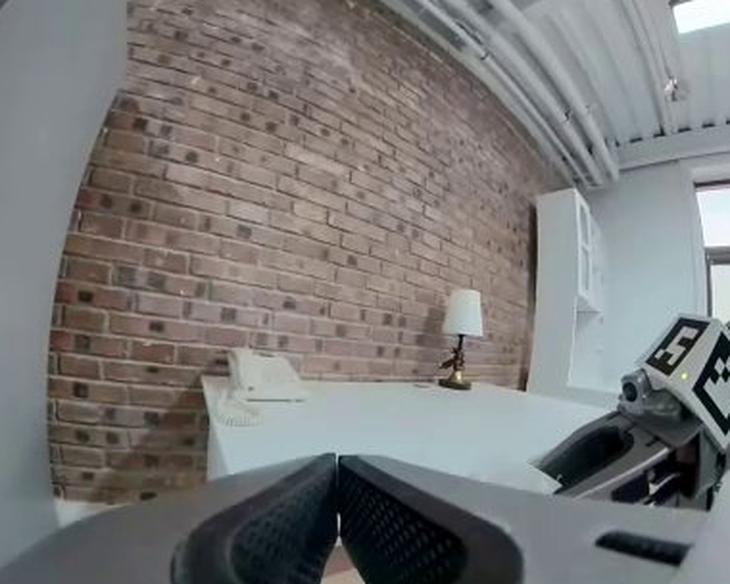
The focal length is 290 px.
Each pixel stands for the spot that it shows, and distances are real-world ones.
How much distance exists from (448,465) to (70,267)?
0.876m

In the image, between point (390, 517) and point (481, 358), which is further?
point (481, 358)

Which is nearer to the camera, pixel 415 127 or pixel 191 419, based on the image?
pixel 191 419

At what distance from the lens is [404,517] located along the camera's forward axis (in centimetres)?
6.3

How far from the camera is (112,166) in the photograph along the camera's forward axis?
54.3 cm

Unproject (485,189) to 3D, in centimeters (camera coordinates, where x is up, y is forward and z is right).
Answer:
(54.3, 146.8, 63.4)

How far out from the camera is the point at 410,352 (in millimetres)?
1098

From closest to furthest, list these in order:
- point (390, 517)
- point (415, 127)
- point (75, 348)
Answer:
point (390, 517), point (75, 348), point (415, 127)

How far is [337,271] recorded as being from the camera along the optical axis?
921mm

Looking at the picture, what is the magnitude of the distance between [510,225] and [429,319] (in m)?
0.884

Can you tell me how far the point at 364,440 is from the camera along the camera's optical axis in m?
0.431

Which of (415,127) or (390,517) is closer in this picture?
(390,517)

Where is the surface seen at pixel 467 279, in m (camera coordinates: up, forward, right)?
(0.061, 1.333, 0.478)

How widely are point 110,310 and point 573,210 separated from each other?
2.159 meters

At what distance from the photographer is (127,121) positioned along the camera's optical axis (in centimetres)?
56.0

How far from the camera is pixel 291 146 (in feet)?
2.754

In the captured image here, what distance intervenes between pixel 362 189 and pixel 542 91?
1538mm

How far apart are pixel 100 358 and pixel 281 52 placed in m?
1.088

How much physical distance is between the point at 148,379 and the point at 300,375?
424mm

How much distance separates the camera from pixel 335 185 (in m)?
0.928

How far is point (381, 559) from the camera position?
0.217 feet

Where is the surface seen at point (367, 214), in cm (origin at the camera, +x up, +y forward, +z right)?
(27.1, 100.1, 1.2)

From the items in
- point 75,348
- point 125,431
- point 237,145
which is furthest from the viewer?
point 237,145
